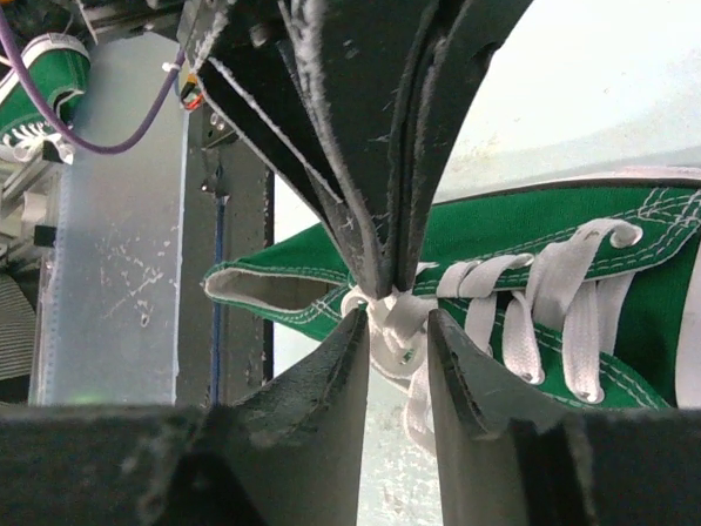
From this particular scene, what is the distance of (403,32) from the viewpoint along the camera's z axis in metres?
0.074

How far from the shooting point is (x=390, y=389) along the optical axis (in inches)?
10.23

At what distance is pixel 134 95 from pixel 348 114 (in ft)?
1.879

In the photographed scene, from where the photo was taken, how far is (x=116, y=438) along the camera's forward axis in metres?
0.035

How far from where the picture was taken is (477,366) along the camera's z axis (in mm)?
96

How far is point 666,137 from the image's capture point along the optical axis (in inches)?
6.82

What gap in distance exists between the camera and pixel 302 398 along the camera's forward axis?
0.085 m

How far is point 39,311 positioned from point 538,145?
29.79 inches

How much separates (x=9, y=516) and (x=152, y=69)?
1.945 feet

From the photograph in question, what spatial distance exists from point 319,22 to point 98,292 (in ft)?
1.938

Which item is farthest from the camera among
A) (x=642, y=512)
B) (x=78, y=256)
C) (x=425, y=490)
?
(x=78, y=256)

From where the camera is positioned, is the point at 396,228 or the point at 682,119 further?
the point at 682,119

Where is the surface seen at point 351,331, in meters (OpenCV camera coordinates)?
(0.001, 0.017, 0.123)

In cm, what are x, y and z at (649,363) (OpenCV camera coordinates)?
(8.2, 2.8, 13.1)

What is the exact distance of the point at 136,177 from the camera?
1.764 feet

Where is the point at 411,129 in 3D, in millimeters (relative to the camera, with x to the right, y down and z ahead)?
(13, -27, 103)

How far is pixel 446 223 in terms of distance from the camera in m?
0.204

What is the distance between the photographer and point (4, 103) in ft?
2.389

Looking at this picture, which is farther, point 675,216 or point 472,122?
point 472,122

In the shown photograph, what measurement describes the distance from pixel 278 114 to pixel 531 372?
0.101 m

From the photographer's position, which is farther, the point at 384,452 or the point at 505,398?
the point at 384,452

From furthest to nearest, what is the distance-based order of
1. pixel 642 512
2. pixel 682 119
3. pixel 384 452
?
pixel 384 452
pixel 682 119
pixel 642 512
